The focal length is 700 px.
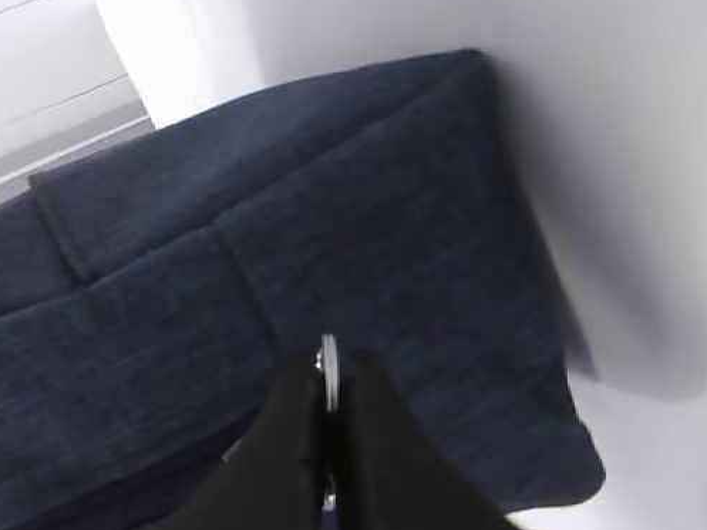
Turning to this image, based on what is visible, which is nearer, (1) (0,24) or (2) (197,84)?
(2) (197,84)

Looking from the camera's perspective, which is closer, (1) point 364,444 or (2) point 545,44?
(1) point 364,444

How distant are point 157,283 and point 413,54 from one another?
10.2 centimetres

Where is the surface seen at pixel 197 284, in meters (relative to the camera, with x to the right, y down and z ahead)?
(-0.038, 0.005, 0.170)

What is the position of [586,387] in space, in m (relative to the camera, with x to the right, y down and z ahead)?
(0.075, 0.039, 0.228)

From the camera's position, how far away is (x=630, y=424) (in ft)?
0.71

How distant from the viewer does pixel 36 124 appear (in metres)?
1.04

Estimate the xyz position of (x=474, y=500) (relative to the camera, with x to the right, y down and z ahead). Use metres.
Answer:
(0.013, 0.025, 0.076)

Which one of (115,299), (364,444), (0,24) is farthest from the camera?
(0,24)

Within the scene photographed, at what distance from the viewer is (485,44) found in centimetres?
17.7

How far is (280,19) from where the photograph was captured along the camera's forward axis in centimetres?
28.0

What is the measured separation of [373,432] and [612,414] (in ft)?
0.51

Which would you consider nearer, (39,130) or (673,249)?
(673,249)

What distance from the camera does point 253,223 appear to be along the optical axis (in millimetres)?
171

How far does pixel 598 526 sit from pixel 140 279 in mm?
207

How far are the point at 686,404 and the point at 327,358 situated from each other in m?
0.12

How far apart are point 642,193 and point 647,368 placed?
0.189ft

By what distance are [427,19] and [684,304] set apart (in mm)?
99

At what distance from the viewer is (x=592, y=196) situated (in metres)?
0.17

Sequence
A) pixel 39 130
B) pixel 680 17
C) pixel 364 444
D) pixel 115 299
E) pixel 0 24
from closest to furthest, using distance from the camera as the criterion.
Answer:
pixel 364 444, pixel 680 17, pixel 115 299, pixel 0 24, pixel 39 130

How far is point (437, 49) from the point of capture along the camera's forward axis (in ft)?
0.64

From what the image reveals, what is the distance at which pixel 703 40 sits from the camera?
12.5 centimetres

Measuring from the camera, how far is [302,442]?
0.09m
